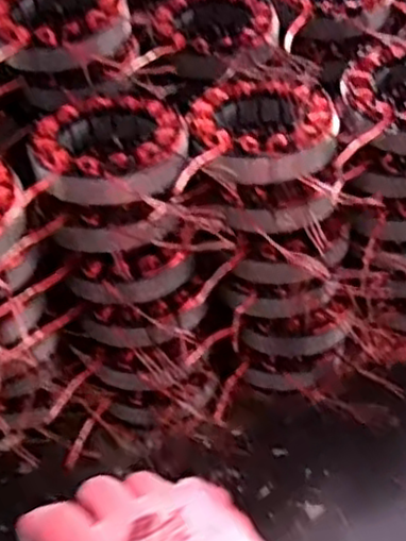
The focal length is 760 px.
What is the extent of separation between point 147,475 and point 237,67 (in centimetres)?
26.1

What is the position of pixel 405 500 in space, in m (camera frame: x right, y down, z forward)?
(0.123, 0.140, 0.460)

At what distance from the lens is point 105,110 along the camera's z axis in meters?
0.455

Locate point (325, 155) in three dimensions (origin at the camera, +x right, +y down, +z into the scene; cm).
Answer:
(7.1, -6.6, 43.3)

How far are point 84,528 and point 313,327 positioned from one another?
19.6cm

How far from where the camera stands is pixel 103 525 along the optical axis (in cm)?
34.8

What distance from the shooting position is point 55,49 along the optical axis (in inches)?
18.07

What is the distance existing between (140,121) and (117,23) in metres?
0.074

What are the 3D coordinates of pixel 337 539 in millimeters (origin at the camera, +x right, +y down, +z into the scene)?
(79, 157, 443)

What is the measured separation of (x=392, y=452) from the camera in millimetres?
480

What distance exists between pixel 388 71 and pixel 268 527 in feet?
0.950

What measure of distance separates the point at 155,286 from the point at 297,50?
225 mm

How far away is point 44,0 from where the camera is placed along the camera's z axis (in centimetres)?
50.7

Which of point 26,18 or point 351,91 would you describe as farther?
point 26,18

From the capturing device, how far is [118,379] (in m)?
0.478

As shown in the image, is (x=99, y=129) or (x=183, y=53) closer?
(x=99, y=129)

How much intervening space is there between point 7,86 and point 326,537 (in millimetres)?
337

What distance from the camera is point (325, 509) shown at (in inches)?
17.98

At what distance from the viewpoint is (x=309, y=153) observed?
423mm

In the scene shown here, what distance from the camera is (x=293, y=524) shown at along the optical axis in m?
0.452

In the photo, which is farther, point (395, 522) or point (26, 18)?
point (26, 18)
